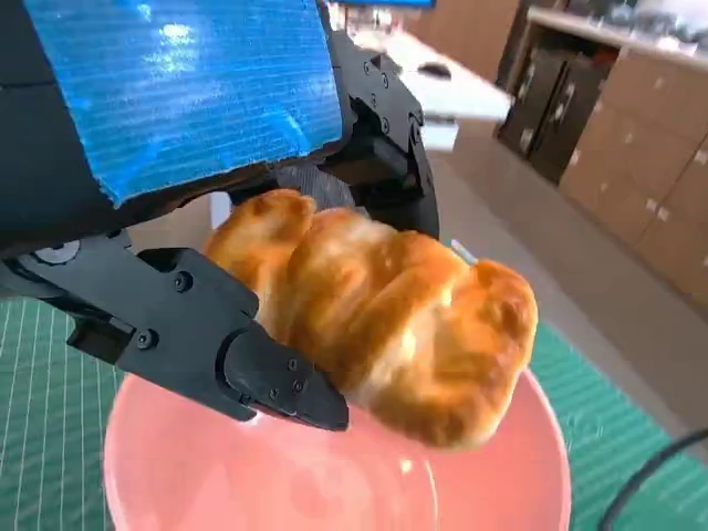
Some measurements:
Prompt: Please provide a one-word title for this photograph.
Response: Bread

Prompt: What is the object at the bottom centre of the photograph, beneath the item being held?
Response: It is a round pink dish, resembling a plate or shallow bowl.

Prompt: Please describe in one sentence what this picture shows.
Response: A black robotic gripper with blue tape on it holds a golden-brown piece of bread above a pink dish on a green surface marked with lines.

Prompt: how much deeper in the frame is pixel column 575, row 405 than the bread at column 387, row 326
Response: Roughly 22.6 cm.

